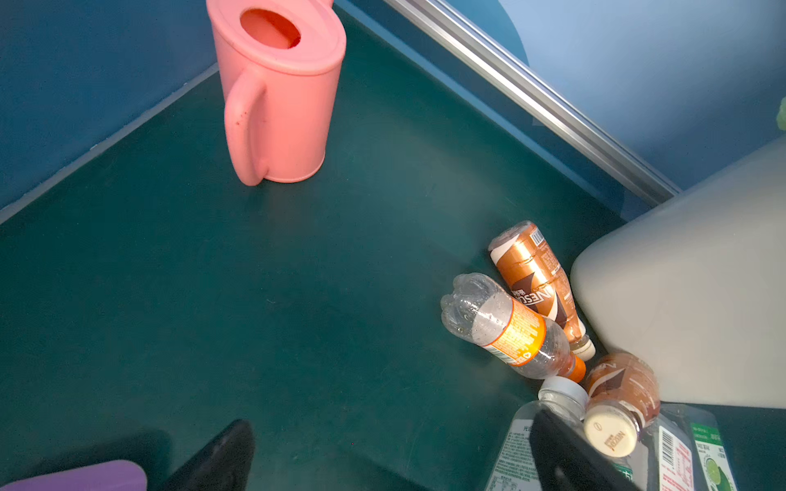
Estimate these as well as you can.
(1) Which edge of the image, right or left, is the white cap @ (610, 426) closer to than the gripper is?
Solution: right
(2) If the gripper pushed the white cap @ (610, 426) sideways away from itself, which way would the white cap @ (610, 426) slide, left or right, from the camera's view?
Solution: right
